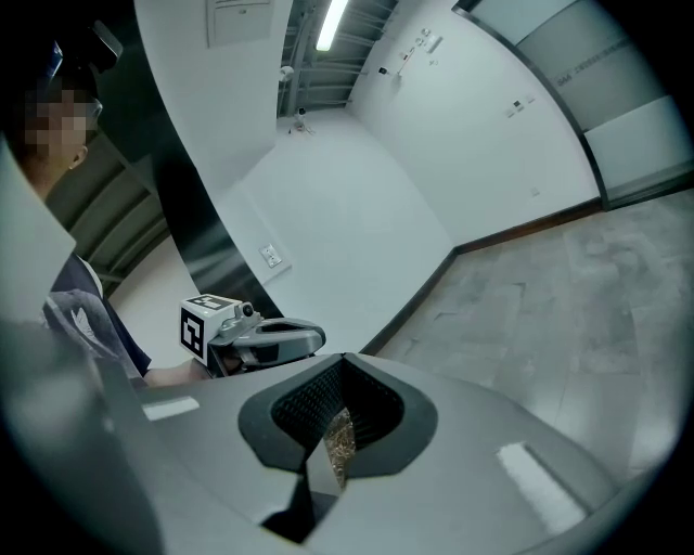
Input: What distance separates pixel [304, 260] from the camera? (in feet) A rough figure will do. Answer in a sentence.
Output: From the lens, pixel [304, 260] is about 5 ft away.
Input: What distance separates pixel [386, 258] from the camera? (in feet) A rough figure will do. Answer in a sentence.
Output: From the lens, pixel [386, 258] is about 6 ft away.
Input: What distance separates pixel [361, 326] from the camera? (in feet) A rough figure will do. Answer in a sentence.
Output: From the lens, pixel [361, 326] is about 5 ft away.
